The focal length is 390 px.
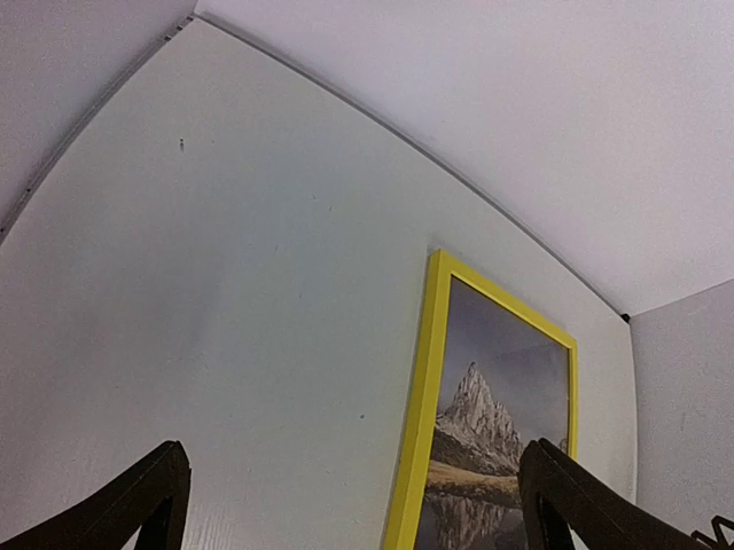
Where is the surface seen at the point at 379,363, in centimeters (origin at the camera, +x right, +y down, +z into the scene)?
(2.3, 9.3, 37.3)

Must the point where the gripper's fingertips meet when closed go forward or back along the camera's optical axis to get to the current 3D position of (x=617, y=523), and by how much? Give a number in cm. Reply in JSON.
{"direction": "back", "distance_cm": 4.2}

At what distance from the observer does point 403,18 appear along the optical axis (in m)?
0.409

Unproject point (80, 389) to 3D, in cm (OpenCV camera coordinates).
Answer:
(-19.7, 8.7, 22.3)

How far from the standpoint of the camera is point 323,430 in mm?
316

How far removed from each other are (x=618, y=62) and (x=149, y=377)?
61.5 cm

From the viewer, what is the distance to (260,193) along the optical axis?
0.372 metres

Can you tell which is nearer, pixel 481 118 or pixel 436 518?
pixel 436 518

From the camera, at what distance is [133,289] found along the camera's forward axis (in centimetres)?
27.2

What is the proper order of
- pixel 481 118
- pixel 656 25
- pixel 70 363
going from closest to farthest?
pixel 70 363
pixel 656 25
pixel 481 118

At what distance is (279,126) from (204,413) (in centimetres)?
31.1

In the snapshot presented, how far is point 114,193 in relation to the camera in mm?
288

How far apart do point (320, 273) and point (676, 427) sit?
0.892 meters

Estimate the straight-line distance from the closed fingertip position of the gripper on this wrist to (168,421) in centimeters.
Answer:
21.9

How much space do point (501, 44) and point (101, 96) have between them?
460 mm

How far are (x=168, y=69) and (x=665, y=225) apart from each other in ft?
2.758

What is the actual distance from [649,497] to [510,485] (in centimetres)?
58.1

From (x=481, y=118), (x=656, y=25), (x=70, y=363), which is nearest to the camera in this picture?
(x=70, y=363)

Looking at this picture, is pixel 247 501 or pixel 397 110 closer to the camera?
pixel 247 501

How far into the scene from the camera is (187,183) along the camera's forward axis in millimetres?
331

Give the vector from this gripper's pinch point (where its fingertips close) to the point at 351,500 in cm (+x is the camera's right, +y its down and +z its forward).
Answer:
(-0.3, 15.2, 21.0)

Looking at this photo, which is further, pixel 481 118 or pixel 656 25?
pixel 481 118

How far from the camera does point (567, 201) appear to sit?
1.955 ft

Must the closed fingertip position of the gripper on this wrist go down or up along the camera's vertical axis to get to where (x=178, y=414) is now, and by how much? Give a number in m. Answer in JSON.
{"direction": "down", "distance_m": 0.056}

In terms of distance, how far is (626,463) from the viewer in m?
0.607

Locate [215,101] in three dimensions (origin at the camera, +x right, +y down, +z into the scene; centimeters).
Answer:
(-15.4, -18.3, 38.2)

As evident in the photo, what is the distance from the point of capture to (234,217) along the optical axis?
346 millimetres
